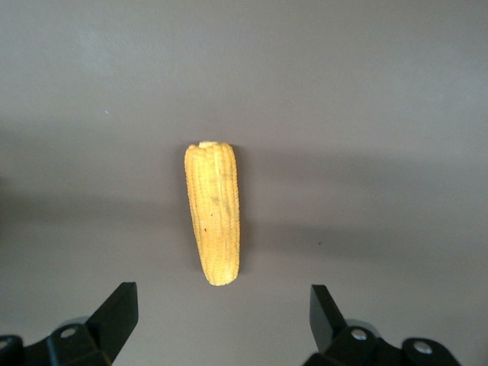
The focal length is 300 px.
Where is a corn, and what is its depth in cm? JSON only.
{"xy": [213, 222], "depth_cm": 29.5}
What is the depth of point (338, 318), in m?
0.117
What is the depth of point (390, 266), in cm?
35.8
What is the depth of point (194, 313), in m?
0.380
